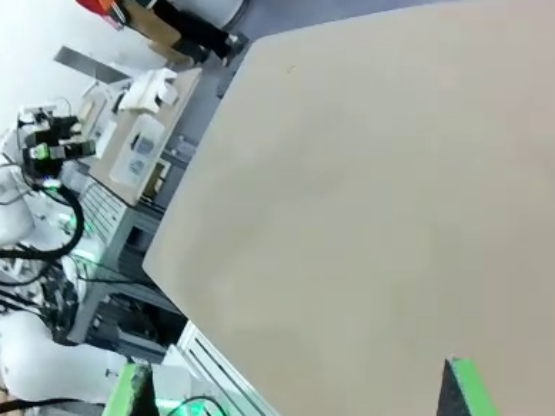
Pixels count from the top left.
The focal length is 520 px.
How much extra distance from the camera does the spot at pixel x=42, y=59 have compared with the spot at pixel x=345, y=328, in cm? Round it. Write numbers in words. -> two hundred fifty-nine centimetres
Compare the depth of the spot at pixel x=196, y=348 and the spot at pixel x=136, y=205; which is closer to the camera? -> the spot at pixel x=196, y=348
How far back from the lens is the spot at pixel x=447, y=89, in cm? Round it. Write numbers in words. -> sixty-one centimetres
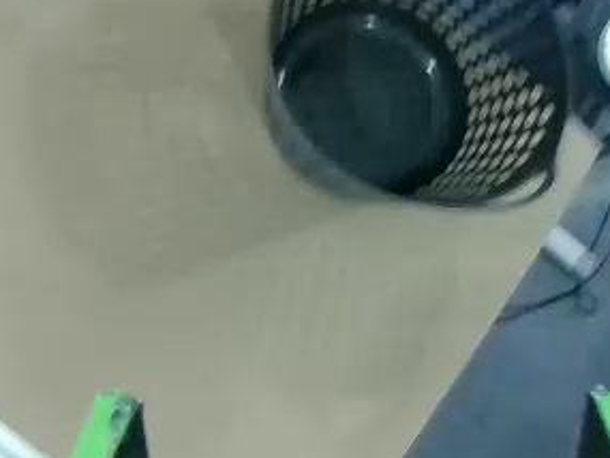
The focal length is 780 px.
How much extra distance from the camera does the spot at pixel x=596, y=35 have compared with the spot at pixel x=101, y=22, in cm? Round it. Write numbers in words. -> sixty-two centimetres
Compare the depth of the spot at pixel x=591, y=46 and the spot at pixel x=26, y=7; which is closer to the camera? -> the spot at pixel x=26, y=7
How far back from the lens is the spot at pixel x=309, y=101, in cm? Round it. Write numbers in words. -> seventy-five centimetres
